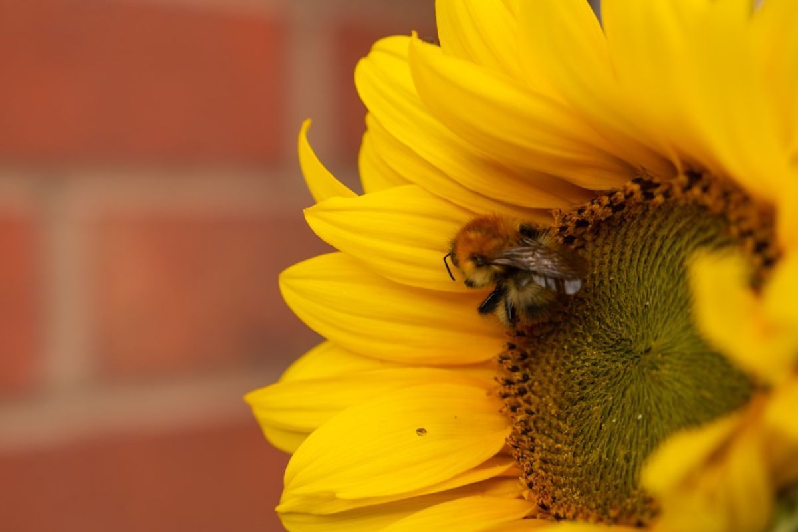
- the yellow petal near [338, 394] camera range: 16.1 cm
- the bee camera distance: 14.6 cm
